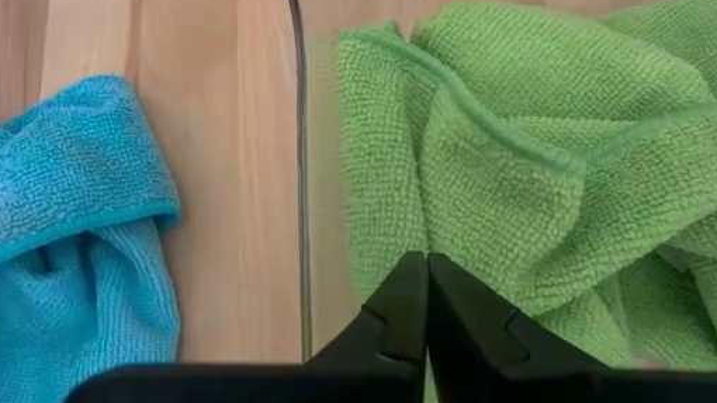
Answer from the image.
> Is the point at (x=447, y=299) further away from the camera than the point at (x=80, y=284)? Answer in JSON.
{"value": false}
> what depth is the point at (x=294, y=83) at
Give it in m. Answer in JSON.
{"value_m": 0.199}
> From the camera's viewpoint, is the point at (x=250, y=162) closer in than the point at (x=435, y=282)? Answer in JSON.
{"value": false}
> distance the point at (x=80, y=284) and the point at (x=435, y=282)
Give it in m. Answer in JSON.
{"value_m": 0.145}
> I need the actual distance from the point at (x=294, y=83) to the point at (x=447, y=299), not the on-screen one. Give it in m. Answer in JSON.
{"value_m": 0.144}
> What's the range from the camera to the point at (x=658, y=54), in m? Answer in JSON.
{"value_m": 0.143}
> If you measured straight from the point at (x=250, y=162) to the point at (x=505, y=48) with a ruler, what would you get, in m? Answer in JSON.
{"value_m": 0.111}
